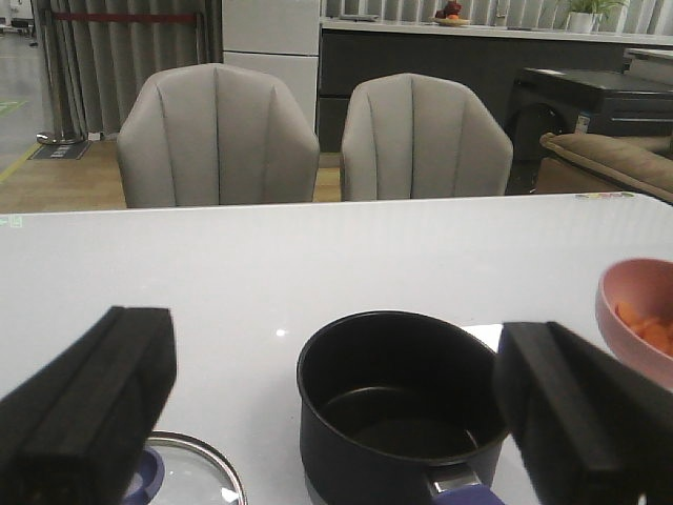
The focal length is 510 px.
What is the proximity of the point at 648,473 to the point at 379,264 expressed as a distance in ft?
2.243

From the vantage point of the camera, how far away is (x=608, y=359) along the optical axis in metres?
0.086

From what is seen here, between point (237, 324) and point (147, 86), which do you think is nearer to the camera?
point (237, 324)

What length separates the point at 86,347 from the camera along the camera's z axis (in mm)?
89

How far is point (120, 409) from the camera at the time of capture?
80 mm

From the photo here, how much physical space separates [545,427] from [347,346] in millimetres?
403

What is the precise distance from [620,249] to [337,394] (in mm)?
600

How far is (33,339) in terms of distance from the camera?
55.6cm

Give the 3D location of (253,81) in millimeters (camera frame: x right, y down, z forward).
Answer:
(-215, -380, 1333)

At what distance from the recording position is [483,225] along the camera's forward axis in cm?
90.5

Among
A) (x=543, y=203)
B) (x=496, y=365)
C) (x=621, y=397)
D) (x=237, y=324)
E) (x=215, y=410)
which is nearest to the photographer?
(x=621, y=397)

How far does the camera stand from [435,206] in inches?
38.35

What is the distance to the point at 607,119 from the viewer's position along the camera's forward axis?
1.933m

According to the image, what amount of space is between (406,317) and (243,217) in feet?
1.536

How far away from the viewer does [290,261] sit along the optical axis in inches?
29.34

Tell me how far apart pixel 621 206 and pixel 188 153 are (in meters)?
0.992

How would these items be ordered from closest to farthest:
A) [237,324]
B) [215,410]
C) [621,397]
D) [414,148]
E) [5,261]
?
[621,397], [215,410], [237,324], [5,261], [414,148]

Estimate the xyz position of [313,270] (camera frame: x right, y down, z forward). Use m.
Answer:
(-0.033, 0.059, 0.725)

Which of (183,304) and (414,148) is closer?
(183,304)

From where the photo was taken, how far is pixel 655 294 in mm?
479

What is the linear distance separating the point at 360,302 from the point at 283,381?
6.93 inches

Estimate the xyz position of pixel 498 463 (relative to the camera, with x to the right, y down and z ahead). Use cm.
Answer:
(13.6, 19.7, 43.7)
